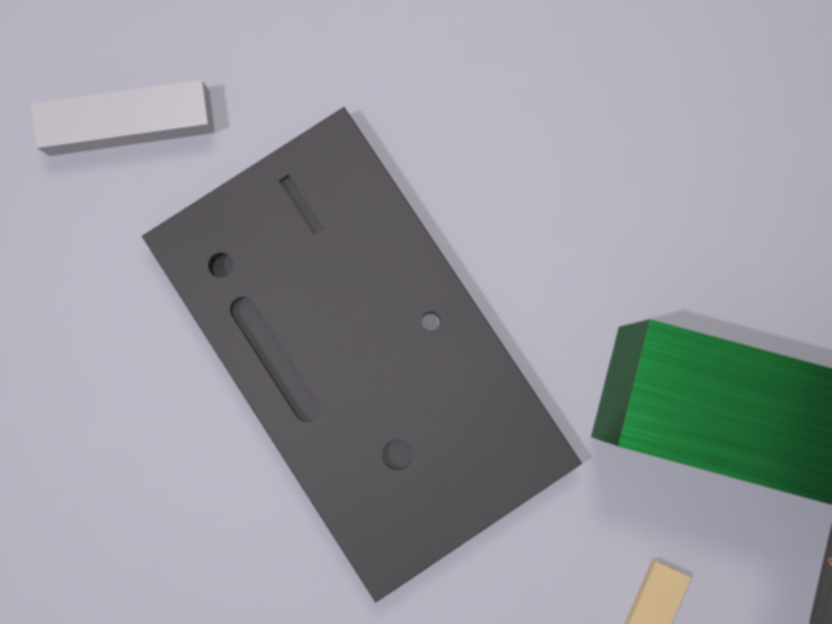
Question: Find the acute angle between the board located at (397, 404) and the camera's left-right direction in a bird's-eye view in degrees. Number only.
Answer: 57

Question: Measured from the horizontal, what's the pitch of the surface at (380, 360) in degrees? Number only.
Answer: 0

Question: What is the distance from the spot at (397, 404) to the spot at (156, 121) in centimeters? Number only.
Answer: 13.7

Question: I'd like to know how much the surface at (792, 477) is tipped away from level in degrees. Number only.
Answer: 0

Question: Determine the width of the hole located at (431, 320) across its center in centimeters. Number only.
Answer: 0.7

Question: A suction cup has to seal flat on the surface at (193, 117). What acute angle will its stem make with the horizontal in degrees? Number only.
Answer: 89

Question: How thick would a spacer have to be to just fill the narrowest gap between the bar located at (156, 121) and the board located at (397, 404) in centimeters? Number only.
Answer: 2.2

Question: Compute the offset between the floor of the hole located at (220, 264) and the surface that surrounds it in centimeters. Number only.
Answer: 0.8

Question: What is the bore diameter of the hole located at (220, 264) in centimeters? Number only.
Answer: 0.9

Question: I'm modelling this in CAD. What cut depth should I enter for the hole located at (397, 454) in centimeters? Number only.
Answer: 0.4

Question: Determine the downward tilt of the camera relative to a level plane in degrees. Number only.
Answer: 85

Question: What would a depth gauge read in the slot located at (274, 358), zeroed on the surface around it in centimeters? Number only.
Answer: 0.5

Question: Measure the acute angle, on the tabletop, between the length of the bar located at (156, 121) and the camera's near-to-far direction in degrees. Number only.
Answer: 80

